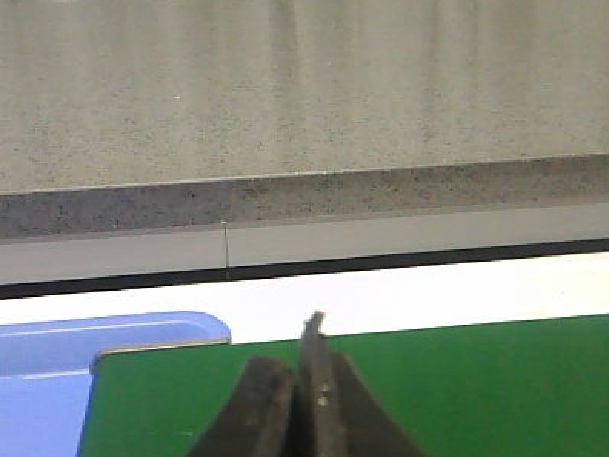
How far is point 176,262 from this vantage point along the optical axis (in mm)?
622

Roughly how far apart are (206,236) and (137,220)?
0.057 meters

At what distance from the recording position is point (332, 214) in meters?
0.611

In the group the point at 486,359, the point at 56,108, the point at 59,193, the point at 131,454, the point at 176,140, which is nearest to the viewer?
the point at 131,454

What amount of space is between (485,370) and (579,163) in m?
0.258

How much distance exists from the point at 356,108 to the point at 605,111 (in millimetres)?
222

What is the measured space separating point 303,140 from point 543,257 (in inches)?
8.98

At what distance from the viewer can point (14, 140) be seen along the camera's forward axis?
0.660 m

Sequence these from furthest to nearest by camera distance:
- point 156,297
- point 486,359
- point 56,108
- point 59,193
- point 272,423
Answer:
point 56,108
point 156,297
point 59,193
point 486,359
point 272,423

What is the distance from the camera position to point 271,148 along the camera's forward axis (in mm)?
634

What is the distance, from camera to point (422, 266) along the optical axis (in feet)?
2.113

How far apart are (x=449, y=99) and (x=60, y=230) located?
1.249 ft

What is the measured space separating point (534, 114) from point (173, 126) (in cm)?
32.7

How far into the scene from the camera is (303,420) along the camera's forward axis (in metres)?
0.105

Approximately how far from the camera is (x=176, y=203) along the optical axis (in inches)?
23.17

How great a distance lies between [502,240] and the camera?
0.645 metres

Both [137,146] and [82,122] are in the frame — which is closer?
[137,146]

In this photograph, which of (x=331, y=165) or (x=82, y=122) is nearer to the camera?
(x=331, y=165)

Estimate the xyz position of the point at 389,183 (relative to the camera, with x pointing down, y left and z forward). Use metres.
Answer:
(-0.036, -0.068, 0.602)

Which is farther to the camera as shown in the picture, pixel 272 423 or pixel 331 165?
pixel 331 165

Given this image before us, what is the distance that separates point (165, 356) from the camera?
17.16 inches

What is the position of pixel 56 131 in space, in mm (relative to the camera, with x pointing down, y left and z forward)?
(-87, 223, 677)

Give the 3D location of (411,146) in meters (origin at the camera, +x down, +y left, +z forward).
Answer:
(-0.068, -0.089, 0.629)
